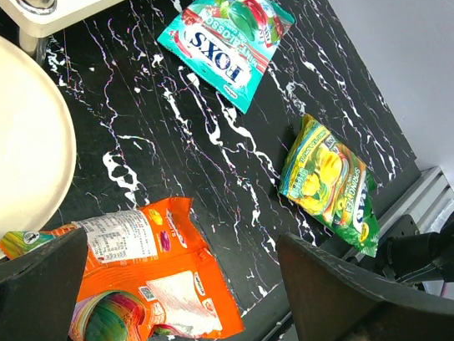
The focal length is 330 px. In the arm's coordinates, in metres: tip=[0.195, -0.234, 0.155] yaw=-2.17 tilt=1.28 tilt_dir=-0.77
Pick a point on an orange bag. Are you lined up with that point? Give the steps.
Orange bag: at (137, 278)
Where the gripper would land if it went straight down: (121, 267)
Offset right in the image ≈ 0.013 m
Offset up in the image ≈ -0.005 m
Image right, in the arm's axes = (cos(yaw), sin(yaw)) = (cos(-2.17), sin(-2.17)) = (-0.564, -0.826)
Image up, in the arm's axes = (-sin(yaw), cos(yaw)) = (0.826, -0.564)
Move = offset right × image right + offset up × image up = 0.013 × (-0.564, -0.826) + (-0.005) × (0.826, -0.564) = (-0.011, -0.008) m
Target = tip + move = (0.195, -0.234) + (-0.011, -0.008) = (0.184, -0.242) m
Length of the move = √((-0.011)² + (-0.008)²) = 0.014 m
Lined up (within 0.02 m)? 0.014 < 0.02, so yes
